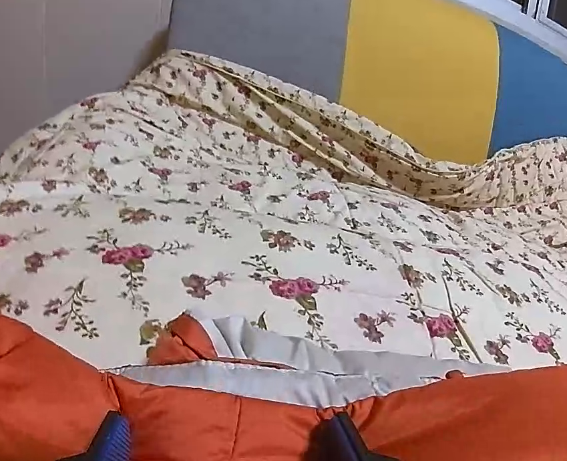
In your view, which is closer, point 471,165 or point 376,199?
point 376,199

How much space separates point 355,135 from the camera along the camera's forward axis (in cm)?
81.3

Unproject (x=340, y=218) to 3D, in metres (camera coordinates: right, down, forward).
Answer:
(0.065, -0.015, 0.475)

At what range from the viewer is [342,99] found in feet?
2.806

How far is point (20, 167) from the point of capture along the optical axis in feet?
1.564

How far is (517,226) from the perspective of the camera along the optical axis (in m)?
0.874

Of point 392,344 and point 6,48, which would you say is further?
point 6,48

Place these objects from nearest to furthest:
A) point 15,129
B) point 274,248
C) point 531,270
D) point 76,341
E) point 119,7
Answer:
point 76,341
point 274,248
point 531,270
point 119,7
point 15,129

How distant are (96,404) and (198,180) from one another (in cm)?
41.5

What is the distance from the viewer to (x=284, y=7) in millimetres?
814

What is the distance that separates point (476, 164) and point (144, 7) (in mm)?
989

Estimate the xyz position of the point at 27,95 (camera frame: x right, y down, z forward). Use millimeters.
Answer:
(-836, -510, 1162)

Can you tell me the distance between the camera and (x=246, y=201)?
48.2cm

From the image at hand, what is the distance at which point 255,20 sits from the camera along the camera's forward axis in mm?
817

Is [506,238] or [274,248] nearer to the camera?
[274,248]

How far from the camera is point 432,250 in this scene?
0.335 metres

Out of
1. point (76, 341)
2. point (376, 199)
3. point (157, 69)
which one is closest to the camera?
point (76, 341)

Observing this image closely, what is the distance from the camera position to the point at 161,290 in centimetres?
21.7

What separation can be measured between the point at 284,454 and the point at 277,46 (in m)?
0.862

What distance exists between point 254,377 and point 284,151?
2.471ft

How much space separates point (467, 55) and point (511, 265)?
709mm

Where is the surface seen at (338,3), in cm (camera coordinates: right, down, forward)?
(13.6, -51.2, 81.7)

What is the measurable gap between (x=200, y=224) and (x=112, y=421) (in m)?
0.205
